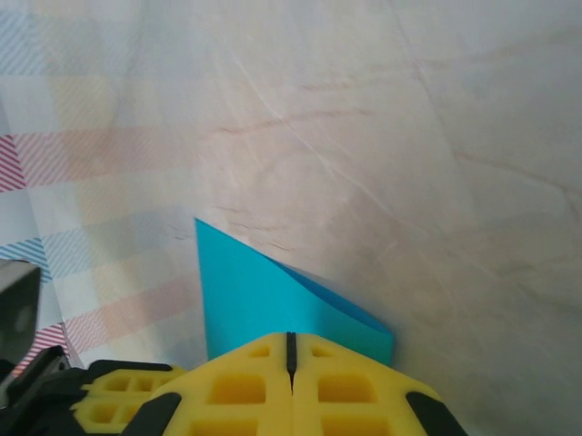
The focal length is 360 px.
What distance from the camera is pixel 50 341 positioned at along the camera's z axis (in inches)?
26.30

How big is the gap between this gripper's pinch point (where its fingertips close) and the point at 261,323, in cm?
3.8

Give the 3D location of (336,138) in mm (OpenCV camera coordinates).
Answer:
(12, -19, 84)

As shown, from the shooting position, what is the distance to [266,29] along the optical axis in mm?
91

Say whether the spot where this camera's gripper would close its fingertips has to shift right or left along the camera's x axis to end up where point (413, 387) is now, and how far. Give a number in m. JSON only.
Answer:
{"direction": "right", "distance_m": 0.021}

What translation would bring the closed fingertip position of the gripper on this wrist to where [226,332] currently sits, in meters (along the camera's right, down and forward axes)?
(-0.027, 0.014, 0.060)

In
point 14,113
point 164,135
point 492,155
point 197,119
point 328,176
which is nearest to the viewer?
point 492,155

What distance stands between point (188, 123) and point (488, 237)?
0.107m

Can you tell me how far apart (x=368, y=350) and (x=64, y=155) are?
0.309 meters

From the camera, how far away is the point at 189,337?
186mm

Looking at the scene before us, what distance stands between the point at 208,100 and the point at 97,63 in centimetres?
10.9

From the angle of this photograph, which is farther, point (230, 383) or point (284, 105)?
point (284, 105)

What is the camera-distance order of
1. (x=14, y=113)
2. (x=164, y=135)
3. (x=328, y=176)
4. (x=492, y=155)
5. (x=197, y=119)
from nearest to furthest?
(x=492, y=155), (x=328, y=176), (x=197, y=119), (x=164, y=135), (x=14, y=113)

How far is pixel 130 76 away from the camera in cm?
16.1

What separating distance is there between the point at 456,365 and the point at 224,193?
0.087 m

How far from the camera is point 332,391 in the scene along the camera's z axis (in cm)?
7.2

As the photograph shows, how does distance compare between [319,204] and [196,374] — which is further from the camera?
[319,204]

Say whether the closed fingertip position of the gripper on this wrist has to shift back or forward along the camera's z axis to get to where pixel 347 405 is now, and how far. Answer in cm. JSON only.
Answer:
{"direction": "back", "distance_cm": 3.4}

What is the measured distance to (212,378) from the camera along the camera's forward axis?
69 millimetres

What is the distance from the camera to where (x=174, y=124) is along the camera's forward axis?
0.141 metres

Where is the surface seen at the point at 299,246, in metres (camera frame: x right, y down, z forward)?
(0.004, 0.008, 0.103)

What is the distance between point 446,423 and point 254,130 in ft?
0.276

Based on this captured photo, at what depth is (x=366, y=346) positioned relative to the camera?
0.093m

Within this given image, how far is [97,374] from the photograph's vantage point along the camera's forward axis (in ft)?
0.554

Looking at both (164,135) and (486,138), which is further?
(164,135)

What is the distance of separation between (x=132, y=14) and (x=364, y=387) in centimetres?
15.9

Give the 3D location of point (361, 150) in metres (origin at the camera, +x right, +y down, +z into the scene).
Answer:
(0.017, -0.015, 0.079)
